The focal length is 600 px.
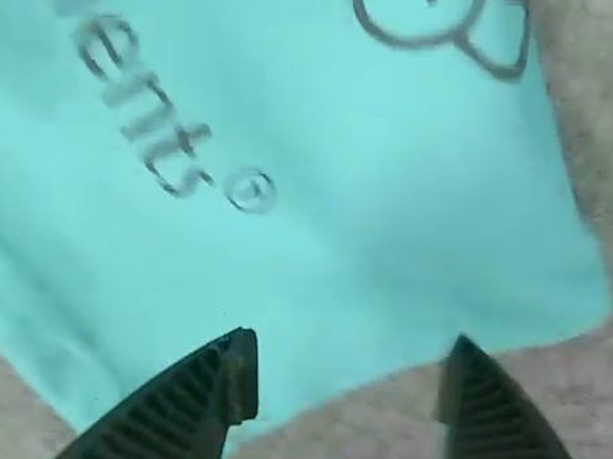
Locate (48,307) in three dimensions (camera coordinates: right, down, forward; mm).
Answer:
(-81, 24, 187)

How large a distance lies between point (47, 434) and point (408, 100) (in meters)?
0.165

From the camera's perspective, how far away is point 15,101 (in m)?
0.163

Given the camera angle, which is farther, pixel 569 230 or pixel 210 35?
pixel 569 230

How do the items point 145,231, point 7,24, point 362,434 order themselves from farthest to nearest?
point 362,434, point 145,231, point 7,24

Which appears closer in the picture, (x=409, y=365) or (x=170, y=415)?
(x=170, y=415)

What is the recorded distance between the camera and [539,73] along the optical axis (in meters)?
0.161

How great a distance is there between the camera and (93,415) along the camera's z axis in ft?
0.660

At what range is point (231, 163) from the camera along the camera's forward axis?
0.558 ft

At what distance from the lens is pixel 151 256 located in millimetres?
181

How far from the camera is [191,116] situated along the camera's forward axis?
0.541ft

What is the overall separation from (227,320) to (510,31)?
0.116 meters

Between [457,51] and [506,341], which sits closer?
[457,51]

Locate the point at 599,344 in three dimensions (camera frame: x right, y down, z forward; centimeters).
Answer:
(9.5, 3.7, 19.5)

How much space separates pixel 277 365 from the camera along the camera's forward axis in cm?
19.7

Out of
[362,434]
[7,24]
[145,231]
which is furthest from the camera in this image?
[362,434]

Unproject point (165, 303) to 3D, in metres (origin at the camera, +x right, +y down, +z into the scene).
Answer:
(-0.044, 0.023, 0.187)

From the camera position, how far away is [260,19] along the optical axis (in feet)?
0.510

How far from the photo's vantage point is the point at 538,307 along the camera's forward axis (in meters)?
0.188

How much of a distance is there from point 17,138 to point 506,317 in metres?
0.155

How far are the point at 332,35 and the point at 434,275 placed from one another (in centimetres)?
7.7

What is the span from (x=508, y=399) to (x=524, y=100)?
90 mm
